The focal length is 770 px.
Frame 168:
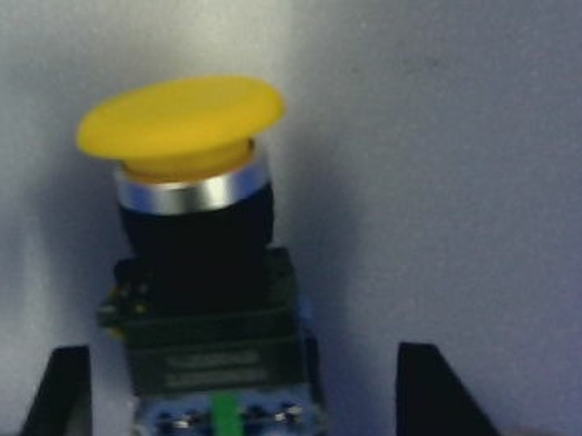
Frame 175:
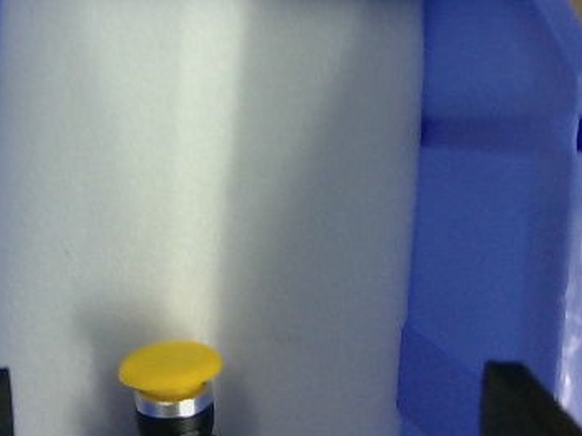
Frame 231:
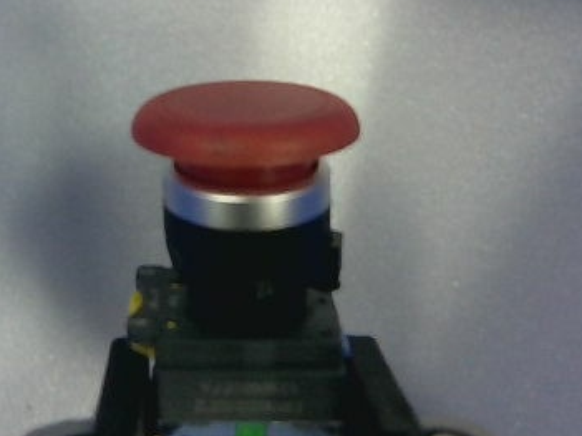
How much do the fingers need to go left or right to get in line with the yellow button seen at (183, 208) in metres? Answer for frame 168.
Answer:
left by 0.012
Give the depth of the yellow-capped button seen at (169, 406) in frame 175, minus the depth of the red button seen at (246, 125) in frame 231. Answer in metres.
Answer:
0.144
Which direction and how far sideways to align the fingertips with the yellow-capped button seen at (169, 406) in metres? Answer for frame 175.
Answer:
left by 0.018
